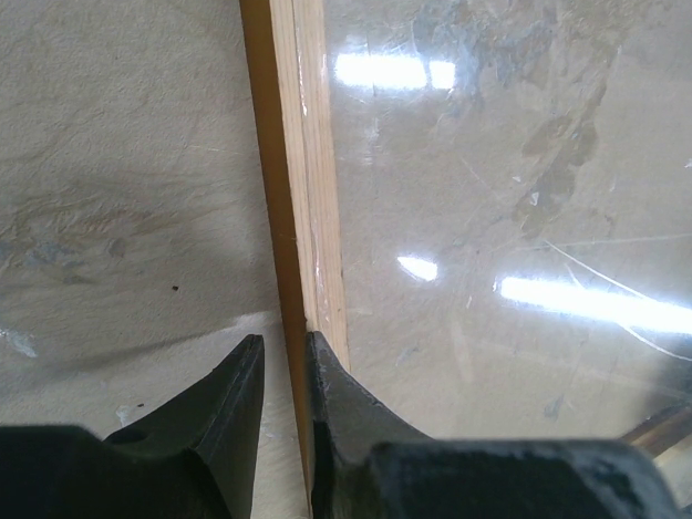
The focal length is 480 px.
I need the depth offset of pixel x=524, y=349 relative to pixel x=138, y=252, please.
About 0.116 m

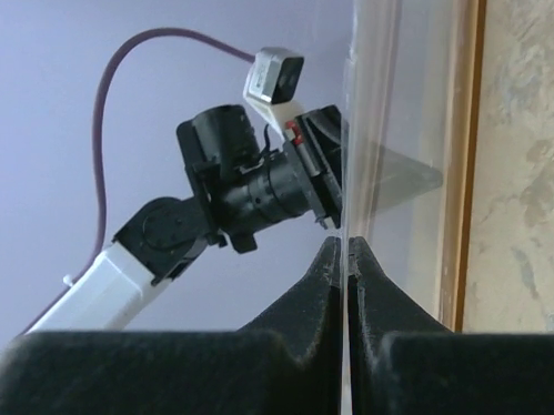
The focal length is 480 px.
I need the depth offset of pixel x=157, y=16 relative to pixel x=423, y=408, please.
About 0.515 m

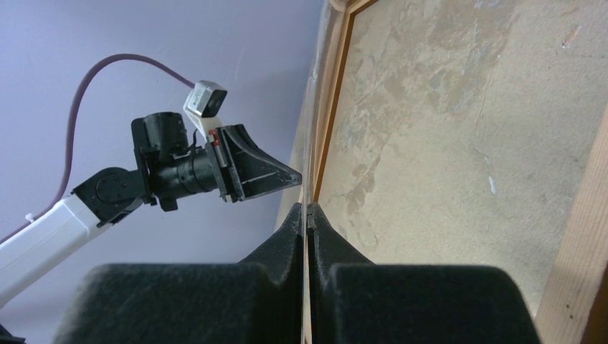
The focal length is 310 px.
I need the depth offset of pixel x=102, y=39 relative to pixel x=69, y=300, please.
About -0.136 m

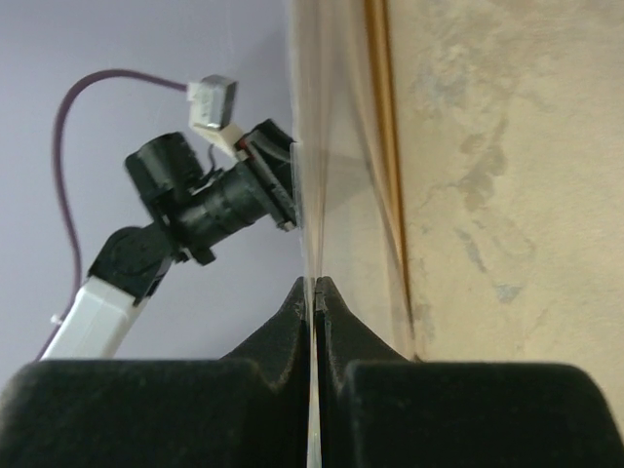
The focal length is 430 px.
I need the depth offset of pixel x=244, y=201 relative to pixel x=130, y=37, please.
About -0.068 m

